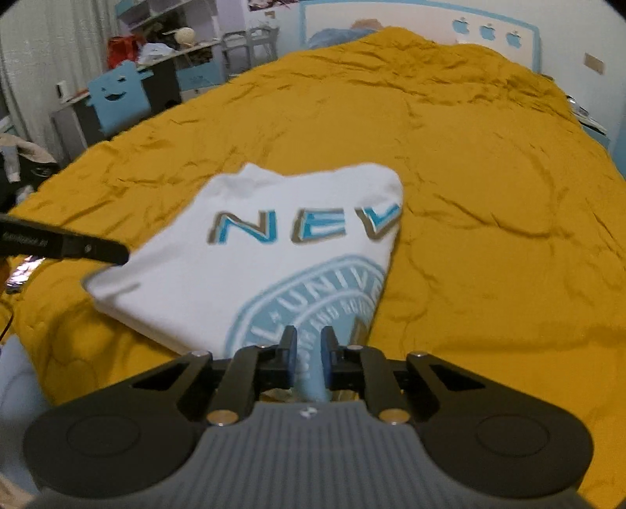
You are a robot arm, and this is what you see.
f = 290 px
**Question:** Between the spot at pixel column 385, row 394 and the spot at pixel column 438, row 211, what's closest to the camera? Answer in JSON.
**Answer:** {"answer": "spot at pixel column 385, row 394"}

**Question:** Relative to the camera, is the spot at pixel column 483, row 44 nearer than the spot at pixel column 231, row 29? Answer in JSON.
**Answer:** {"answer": true}

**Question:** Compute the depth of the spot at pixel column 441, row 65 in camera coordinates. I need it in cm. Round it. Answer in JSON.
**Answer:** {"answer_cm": 101}

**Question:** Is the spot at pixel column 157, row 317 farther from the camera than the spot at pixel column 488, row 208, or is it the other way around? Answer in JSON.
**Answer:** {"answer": "spot at pixel column 488, row 208"}

